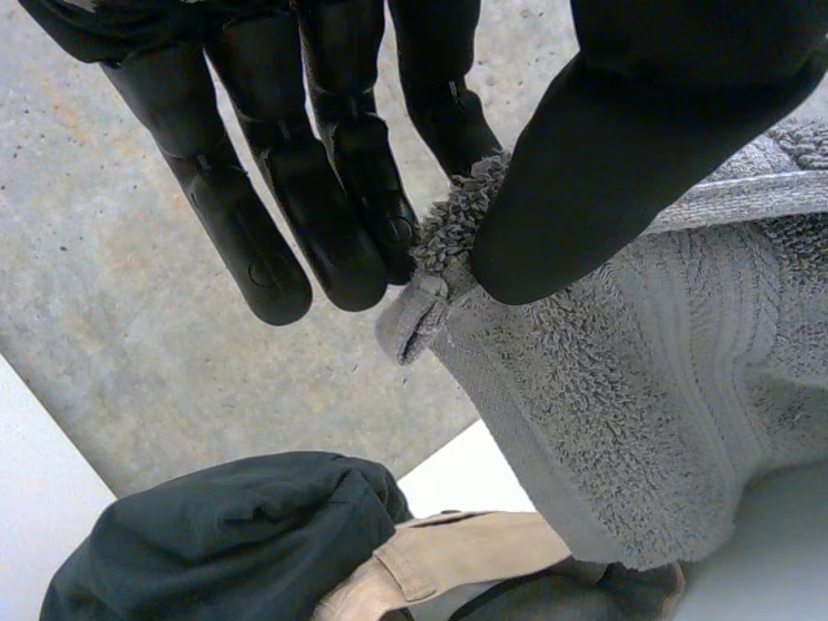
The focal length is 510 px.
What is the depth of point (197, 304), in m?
0.616
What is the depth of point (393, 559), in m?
0.247
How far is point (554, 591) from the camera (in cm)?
26.0
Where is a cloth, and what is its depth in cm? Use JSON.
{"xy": [246, 540], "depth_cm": 23.8}
